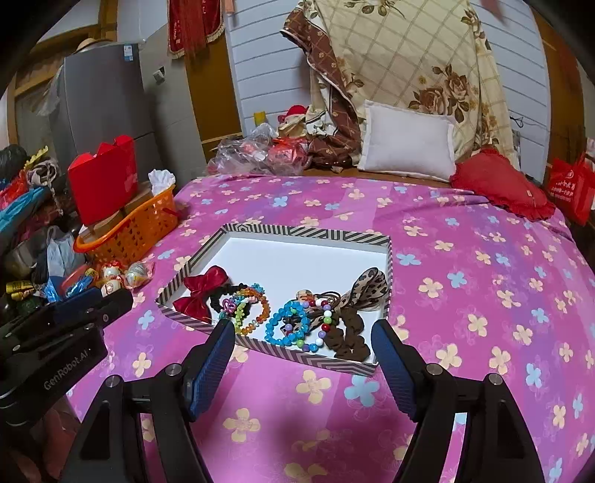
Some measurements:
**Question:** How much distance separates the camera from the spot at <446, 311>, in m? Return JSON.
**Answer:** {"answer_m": 0.27}

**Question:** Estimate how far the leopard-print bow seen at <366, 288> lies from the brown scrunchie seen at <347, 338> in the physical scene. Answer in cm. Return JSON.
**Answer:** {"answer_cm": 6}

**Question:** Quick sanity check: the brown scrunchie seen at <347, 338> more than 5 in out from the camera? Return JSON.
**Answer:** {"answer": true}

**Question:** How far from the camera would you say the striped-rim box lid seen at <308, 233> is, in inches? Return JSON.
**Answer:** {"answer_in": 16}

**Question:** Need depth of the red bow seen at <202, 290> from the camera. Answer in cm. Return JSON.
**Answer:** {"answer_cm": 34}

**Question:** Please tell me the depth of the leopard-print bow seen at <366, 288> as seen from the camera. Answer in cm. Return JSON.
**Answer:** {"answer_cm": 26}

